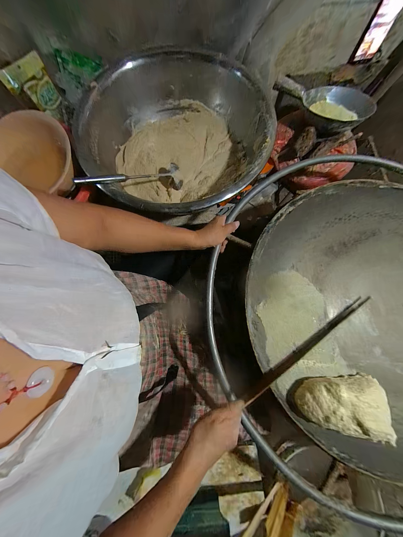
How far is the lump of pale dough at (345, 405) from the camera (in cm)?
33.6
